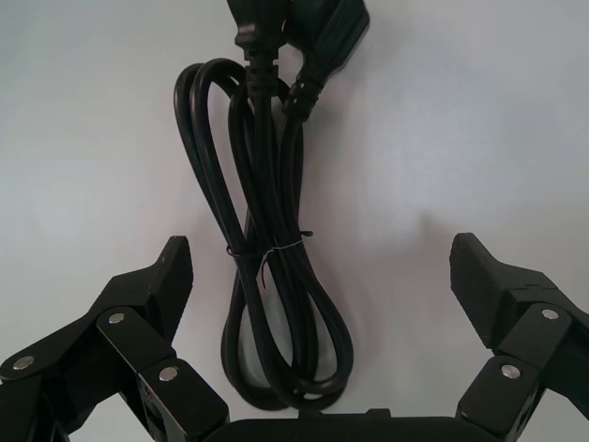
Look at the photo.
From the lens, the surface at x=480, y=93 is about 180mm away.
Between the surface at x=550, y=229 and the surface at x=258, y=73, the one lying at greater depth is the surface at x=550, y=229.
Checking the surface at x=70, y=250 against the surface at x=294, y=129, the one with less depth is the surface at x=294, y=129.
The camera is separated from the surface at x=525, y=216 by 185mm.
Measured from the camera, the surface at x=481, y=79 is 179mm away.
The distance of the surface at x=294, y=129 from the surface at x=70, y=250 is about 121mm.
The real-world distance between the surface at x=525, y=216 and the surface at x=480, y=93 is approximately 59mm.
